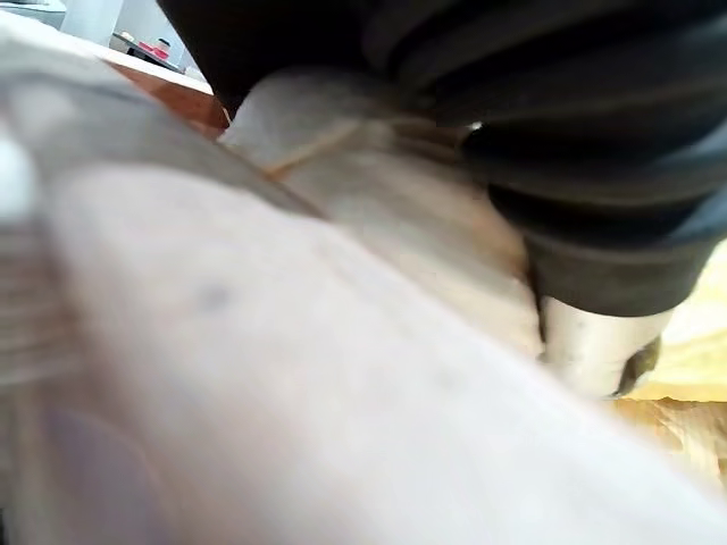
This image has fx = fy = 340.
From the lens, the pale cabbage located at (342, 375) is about seven centimetres away.
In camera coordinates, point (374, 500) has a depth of six centimetres.
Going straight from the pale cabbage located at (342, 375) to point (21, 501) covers five centimetres.
